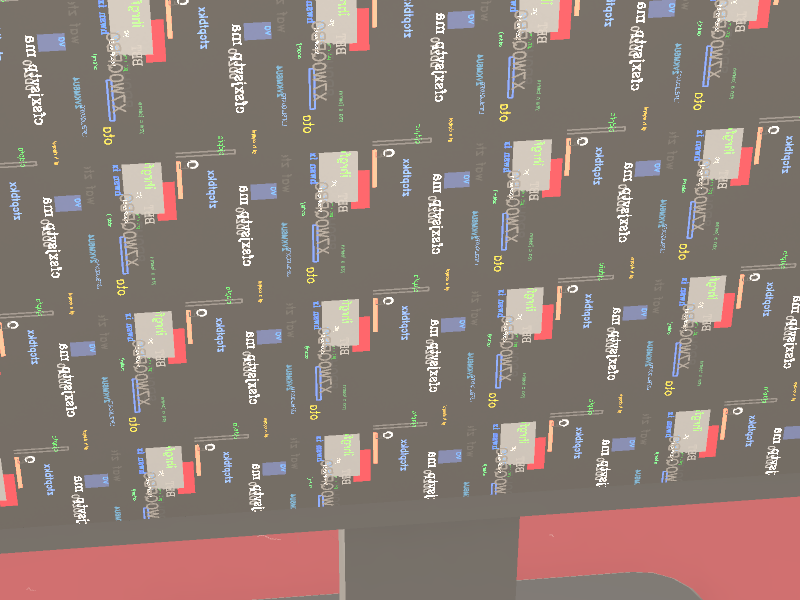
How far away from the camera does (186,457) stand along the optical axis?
2.448ft

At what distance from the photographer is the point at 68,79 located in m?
0.653

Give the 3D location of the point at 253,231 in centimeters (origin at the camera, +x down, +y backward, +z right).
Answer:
(-1.9, -69.3, -4.0)

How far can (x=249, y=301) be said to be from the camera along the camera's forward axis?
27.92 inches

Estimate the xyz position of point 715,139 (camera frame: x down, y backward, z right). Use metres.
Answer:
(-0.044, -0.688, 0.086)

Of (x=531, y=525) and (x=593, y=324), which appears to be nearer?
(x=593, y=324)

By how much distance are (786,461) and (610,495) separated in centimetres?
5.5

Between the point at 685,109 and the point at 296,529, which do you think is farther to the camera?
the point at 296,529

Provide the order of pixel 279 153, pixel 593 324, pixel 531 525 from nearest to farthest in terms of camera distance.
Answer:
pixel 279 153, pixel 593 324, pixel 531 525

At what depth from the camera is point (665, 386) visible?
2.453ft

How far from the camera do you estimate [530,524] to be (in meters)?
0.962

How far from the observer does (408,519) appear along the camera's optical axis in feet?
2.539

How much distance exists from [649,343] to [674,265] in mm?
30

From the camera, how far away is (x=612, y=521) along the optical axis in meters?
0.963

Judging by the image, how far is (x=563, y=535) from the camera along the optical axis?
957 millimetres

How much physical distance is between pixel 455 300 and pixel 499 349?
24mm

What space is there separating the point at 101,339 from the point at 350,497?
0.325ft

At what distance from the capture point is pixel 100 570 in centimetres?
94.2

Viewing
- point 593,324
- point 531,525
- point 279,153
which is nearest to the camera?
point 279,153

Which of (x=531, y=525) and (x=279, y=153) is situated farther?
(x=531, y=525)

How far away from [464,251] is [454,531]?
123 mm

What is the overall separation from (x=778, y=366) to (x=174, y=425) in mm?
178

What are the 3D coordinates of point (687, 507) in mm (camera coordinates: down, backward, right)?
(79, -969, 110)
